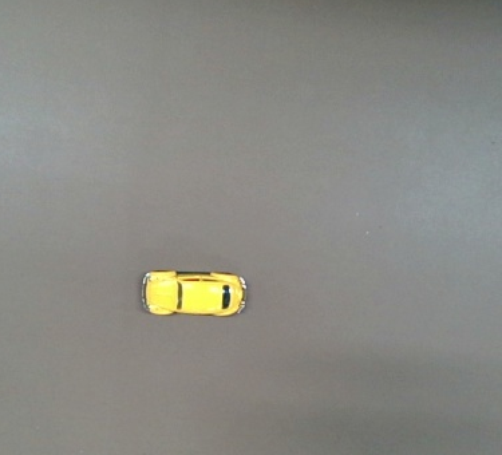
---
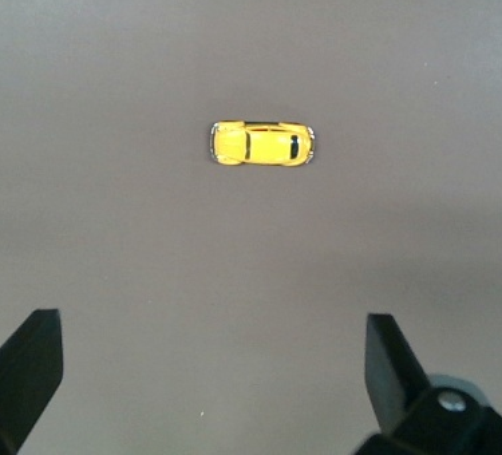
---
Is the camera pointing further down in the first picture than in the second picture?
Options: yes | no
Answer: no
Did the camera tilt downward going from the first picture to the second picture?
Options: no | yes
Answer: yes
